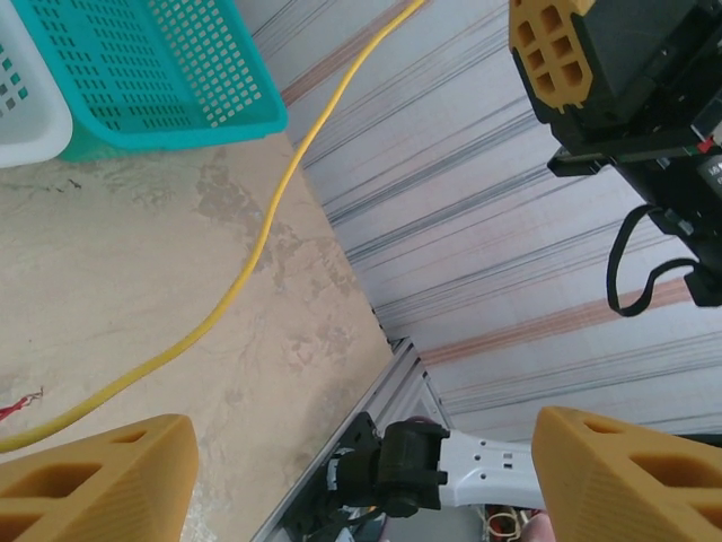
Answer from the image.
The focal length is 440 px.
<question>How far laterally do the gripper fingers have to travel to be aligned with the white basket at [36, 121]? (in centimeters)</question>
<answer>21.9 to the left</answer>
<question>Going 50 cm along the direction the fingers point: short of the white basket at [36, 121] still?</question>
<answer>No</answer>
